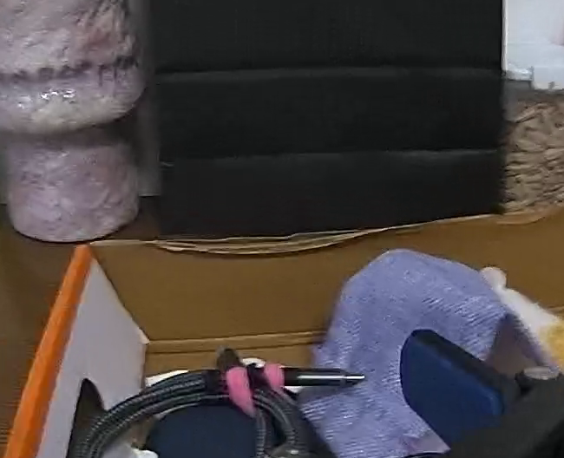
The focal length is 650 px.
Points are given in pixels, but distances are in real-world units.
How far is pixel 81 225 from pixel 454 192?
0.941 ft

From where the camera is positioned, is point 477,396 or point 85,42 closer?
point 477,396

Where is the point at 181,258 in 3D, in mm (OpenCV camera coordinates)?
(-52, 16, 336)

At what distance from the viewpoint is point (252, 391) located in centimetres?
26.4

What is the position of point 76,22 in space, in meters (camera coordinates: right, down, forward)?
(-0.139, -0.142, 0.412)

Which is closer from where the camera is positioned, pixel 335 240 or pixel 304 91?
pixel 335 240

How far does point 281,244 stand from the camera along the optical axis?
340 mm

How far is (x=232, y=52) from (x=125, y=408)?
270 mm

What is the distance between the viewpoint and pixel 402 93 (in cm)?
45.4

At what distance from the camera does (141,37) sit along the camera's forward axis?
0.476 meters

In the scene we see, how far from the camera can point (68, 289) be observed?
0.922 feet

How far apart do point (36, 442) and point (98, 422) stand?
0.158 ft

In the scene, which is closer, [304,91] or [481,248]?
[481,248]

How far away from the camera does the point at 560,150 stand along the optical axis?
19.19 inches

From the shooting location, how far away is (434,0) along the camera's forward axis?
0.426 meters

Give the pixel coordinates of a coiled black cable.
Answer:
(193, 421)

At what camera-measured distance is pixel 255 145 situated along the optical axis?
0.464 m

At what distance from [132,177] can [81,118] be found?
0.086m
